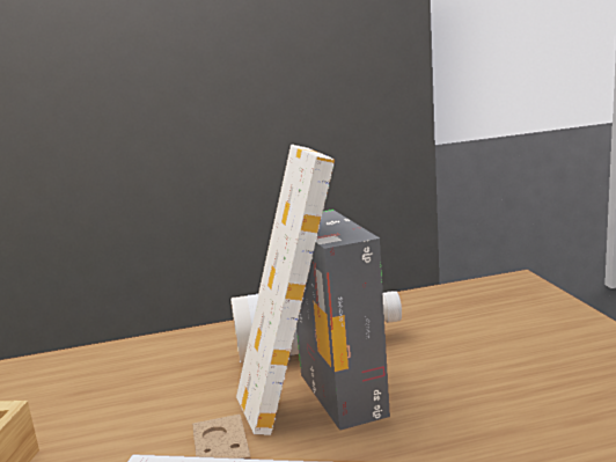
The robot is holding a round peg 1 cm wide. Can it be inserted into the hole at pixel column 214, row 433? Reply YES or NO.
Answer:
YES.
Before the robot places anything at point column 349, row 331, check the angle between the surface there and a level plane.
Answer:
90°.
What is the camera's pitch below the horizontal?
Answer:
16°.
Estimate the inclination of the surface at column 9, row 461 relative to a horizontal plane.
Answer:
90°.
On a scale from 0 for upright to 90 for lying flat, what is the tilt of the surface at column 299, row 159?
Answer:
19°.
